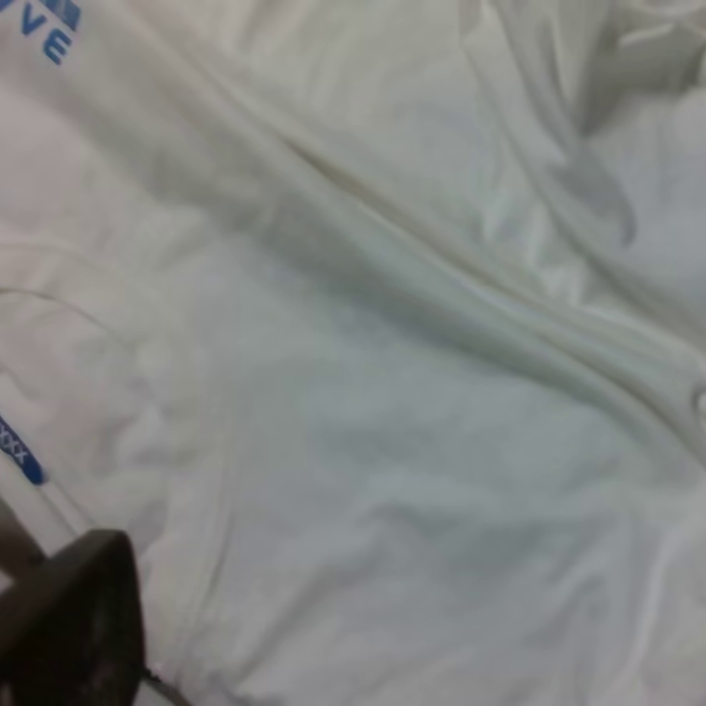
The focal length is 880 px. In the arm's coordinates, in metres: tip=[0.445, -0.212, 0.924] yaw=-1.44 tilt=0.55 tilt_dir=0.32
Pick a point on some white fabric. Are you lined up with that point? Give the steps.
White fabric: at (447, 330)
Going straight down, the gripper lands at: (529, 528)
Offset right in the picture ≈ -0.028 m
Offset up in the picture ≈ 0.071 m
Picture right, in the arm's axes = (cos(yaw), sin(yaw)) = (cos(-1.44), sin(-1.44)) = (0.130, -0.991)
Picture up, in the arm's axes = (-sin(yaw), cos(yaw)) = (0.991, 0.130)
Move = offset right × picture right + offset up × picture up = -0.028 × (0.130, -0.991) + 0.071 × (0.991, 0.130) = (0.067, 0.037) m
Goal = tip + move = (0.445, -0.212) + (0.067, 0.037) = (0.512, -0.175) m
Distance to move = √(0.067² + 0.037²) = 0.077 m
Lined up (within 0.02 m)? 0.077 ≥ 0.02, so no
